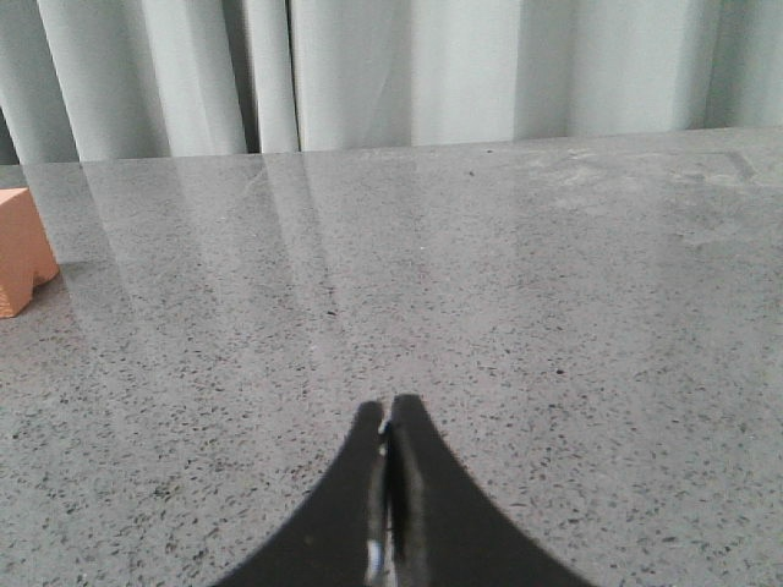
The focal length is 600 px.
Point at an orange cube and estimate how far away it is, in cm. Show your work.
Position in the image: (28, 265)
Edge pixels: (29, 192), (29, 302)
Apparent size = 302 - 192 = 110 px
Physical size ≈ 6.8 cm
Distance from the camera = focal length · physical size / apparent size = 600 · 6.8 / 110 = 37.1 cm
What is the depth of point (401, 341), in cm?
29.9
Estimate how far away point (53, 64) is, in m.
0.674
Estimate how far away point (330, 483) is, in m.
0.083
